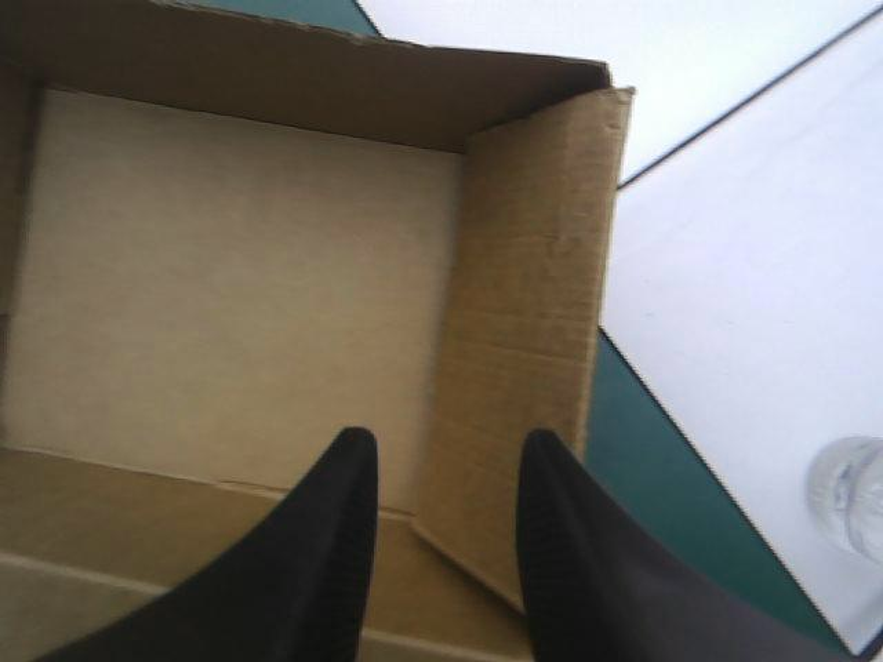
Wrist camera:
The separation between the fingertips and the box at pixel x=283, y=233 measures 23.5 cm.
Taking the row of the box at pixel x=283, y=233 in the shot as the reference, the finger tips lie below it.
